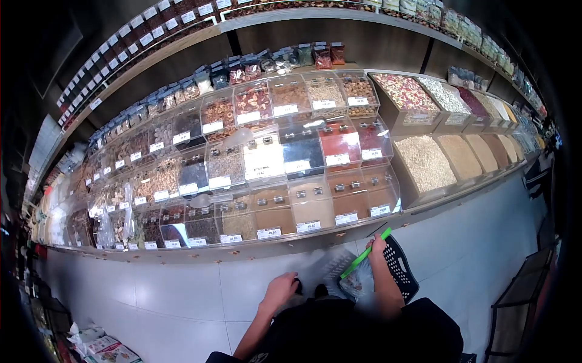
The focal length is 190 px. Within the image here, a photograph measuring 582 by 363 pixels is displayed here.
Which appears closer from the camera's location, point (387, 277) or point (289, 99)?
point (387, 277)

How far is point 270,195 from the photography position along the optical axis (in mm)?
839

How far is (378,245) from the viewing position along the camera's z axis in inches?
23.49

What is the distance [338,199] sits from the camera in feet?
2.614

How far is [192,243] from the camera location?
2.577 feet

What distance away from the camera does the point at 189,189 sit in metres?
0.785

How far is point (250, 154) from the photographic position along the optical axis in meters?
0.795

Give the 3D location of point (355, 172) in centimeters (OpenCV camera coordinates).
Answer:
(33.7, -8.5, 79.7)

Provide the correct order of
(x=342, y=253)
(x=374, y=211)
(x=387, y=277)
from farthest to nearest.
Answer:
(x=342, y=253) → (x=374, y=211) → (x=387, y=277)

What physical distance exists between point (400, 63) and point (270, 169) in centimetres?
109.5

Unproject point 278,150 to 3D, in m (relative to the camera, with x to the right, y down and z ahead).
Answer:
(-0.012, -0.172, 0.775)

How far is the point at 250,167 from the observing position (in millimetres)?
781

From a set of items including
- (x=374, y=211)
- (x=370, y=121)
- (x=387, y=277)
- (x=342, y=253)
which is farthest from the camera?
(x=342, y=253)

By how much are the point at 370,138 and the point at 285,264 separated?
1.088m

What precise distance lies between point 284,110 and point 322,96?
0.202 metres

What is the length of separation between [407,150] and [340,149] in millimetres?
355

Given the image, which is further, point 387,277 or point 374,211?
point 374,211

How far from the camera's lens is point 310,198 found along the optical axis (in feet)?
2.534

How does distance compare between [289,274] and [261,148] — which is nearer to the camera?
[289,274]

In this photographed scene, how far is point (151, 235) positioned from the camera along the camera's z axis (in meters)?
0.816

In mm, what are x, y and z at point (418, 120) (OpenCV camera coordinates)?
(677, -351, 690)

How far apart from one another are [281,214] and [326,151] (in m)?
0.331

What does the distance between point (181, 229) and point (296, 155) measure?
2.119 ft
